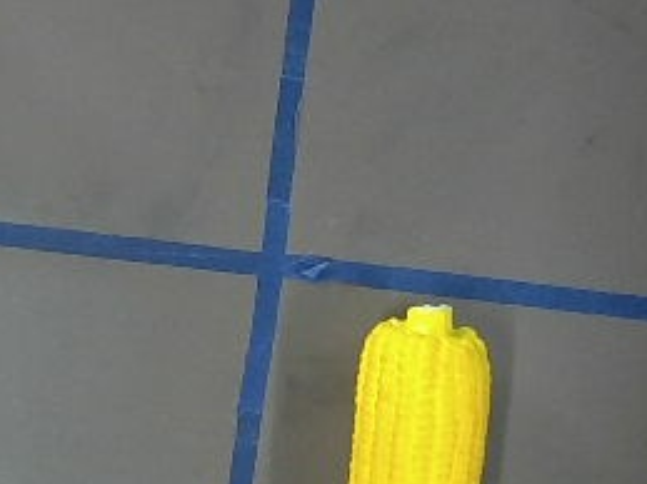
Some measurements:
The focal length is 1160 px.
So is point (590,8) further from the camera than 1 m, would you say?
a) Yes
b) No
b) No
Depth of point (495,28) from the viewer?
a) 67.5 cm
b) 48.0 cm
b) 48.0 cm
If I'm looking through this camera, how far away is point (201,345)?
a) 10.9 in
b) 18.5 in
b) 18.5 in
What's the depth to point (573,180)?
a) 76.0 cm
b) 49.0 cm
b) 49.0 cm
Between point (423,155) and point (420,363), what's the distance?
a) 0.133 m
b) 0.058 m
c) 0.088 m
c) 0.088 m
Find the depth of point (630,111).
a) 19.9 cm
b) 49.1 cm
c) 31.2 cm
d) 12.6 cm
b) 49.1 cm
